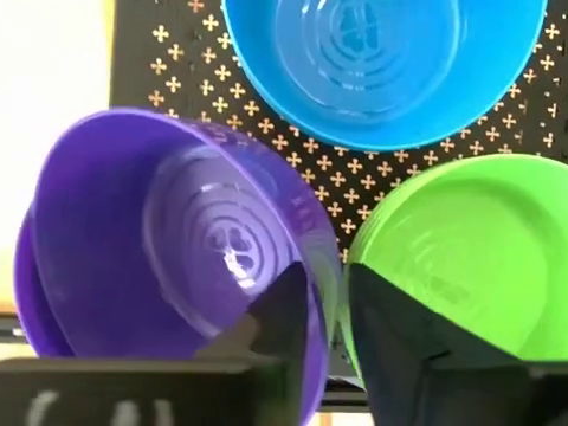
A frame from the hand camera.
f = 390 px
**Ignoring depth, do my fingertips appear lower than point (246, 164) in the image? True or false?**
True.

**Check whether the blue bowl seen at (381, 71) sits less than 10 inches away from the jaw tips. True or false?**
True.

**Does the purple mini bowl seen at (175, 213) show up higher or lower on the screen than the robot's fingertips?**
Higher.

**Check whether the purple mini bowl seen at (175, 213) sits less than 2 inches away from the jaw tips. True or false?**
False.

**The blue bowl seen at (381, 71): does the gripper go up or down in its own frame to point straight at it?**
Up.

